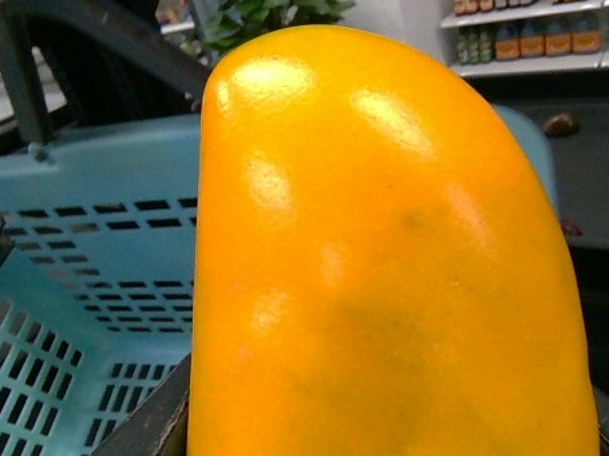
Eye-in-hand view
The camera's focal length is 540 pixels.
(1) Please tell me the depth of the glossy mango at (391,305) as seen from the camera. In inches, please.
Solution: I'd say 2.5 inches.
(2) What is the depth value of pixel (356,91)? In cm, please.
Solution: Looks like 7.2 centimetres.
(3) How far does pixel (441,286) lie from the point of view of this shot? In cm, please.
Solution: About 6.5 centimetres from the camera.
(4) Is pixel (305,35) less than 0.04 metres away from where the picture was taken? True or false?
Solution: false
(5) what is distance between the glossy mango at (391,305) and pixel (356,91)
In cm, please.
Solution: The distance is about 2.9 centimetres.
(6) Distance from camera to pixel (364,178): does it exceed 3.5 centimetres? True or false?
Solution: true
